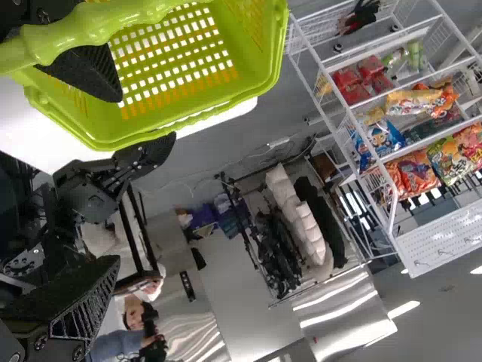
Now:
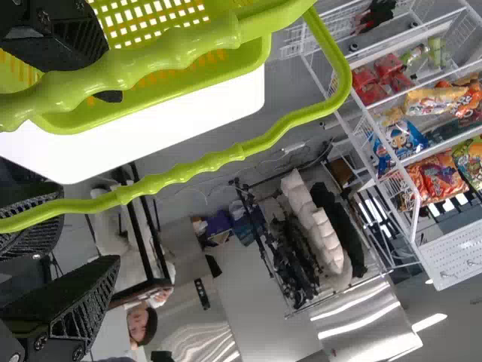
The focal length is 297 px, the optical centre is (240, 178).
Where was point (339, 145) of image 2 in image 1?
[322, 141]
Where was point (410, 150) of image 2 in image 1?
[389, 148]
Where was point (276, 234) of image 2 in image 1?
[261, 227]
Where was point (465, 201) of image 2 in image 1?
[439, 195]
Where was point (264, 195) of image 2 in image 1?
[249, 189]
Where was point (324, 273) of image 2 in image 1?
[306, 264]
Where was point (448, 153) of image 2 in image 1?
[423, 151]
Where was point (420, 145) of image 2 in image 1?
[398, 143]
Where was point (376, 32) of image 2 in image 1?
[359, 34]
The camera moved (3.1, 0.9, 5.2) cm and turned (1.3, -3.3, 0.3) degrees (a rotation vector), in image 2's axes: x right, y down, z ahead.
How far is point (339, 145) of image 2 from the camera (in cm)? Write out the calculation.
Same point in image 1: (322, 141)
Lens distortion: small
Corrected for the turn = (322, 141) rotated by (-1.3, 3.3, -0.3) degrees = (340, 147)
Parallax in y = 147 - 145 = 2 px, too small to triangulate
Depth ~ 348.8 cm
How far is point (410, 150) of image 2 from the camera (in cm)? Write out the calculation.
Same point in image 1: (389, 148)
Lens distortion: small
Corrected for the turn = (389, 148) rotated by (-1.3, 3.3, -0.3) degrees = (411, 153)
Parallax in y = 153 - 150 = 3 px, too small to triangulate
Depth ~ 138.6 cm
